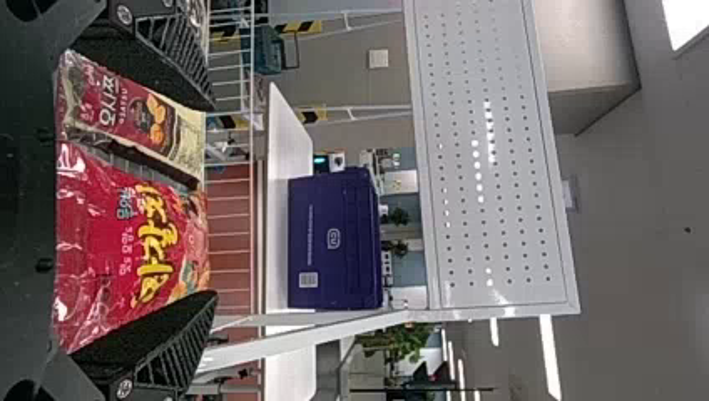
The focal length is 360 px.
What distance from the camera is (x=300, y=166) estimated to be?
1.610 meters

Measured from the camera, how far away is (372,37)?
2.401m

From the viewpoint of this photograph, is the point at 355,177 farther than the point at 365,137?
No

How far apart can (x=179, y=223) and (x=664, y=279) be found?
8.241 ft

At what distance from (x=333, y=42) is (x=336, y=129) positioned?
1.933ft

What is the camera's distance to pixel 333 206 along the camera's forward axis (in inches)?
53.97

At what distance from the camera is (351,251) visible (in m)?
1.312

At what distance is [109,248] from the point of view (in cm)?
30.9

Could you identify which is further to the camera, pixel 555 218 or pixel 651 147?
pixel 651 147

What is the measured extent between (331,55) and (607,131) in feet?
6.398

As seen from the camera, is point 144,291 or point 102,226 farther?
point 144,291

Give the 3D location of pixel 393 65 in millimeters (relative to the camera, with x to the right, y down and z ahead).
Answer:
(219, -861, 2346)

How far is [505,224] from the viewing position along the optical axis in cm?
48.2

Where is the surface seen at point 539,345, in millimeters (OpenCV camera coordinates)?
(1720, 1404, 3459)

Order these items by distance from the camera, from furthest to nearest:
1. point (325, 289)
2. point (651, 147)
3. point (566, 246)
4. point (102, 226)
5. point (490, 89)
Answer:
point (651, 147) > point (325, 289) > point (490, 89) > point (566, 246) > point (102, 226)

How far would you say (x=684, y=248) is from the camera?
185.9 centimetres

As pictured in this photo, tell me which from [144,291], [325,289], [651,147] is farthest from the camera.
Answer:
[651,147]

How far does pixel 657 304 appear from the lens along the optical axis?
6.739ft

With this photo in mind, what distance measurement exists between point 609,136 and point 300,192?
87.41 inches

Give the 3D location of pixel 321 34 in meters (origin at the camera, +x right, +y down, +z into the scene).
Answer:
(-0.256, -1.107, 2.428)

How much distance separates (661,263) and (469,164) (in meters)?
2.205

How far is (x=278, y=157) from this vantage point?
1358 mm

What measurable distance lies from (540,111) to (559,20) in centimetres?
221.6
